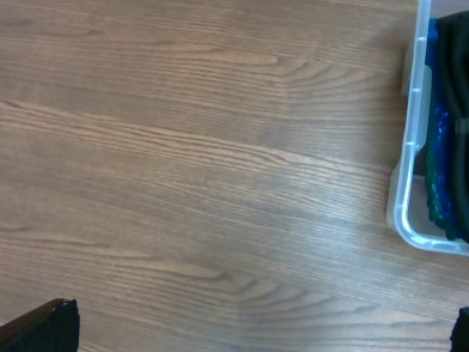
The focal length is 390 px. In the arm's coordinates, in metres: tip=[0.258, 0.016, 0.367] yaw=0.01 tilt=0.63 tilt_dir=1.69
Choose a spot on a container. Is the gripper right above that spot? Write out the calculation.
Container: at (414, 137)
Going straight down, the gripper lands at: (285, 268)
Offset right in the image ~ 0.115 m
Offset up in the image ~ 0.120 m
Image right, in the arm's axes = (cos(yaw), sin(yaw)) = (cos(0.01), sin(0.01)) = (1.000, 0.010)
Image up, in the arm's axes = (-sin(yaw), cos(yaw)) = (-0.010, 1.000)
Move = offset right * image right + offset up * image up = 0.115 * (1.000, 0.010) + 0.120 * (-0.010, 1.000) = (0.114, 0.121) m
Goal = tip + move = (0.258, 0.016) + (0.114, 0.121) = (0.372, 0.137) m
Length of the move = sqrt(0.114**2 + 0.121**2) = 0.166 m
Lined up (within 0.02 m)? 0.166 >= 0.02, so no
